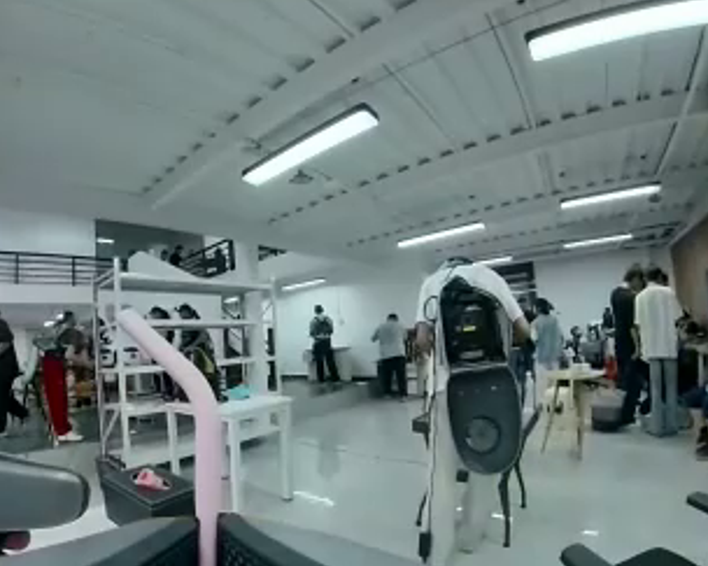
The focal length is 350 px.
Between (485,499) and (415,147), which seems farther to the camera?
(415,147)

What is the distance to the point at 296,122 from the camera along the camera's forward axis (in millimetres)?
2875

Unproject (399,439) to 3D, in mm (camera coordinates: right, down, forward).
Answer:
(574, 1666, 3792)

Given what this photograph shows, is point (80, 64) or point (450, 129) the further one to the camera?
point (450, 129)

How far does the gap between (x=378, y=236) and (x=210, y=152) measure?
11.660 feet

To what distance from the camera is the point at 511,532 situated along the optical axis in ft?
5.96

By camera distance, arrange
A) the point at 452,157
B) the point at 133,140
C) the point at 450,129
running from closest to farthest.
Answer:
1. the point at 133,140
2. the point at 450,129
3. the point at 452,157

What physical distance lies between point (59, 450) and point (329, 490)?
2533 mm

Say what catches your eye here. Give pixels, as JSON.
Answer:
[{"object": "thin pink straw", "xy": [208, 534]}]

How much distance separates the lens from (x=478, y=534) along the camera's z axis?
5.499 feet

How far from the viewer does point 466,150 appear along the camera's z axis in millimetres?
3804

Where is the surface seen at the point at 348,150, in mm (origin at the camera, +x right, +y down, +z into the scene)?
(-11, -1283, 3520)

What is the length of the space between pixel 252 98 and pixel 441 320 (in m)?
2.04

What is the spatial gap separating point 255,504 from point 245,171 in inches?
104.38

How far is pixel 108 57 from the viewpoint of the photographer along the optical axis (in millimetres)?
1654

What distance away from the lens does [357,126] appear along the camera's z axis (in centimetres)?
247.0

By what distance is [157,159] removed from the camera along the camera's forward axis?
2.89m

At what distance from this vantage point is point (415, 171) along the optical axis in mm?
4090
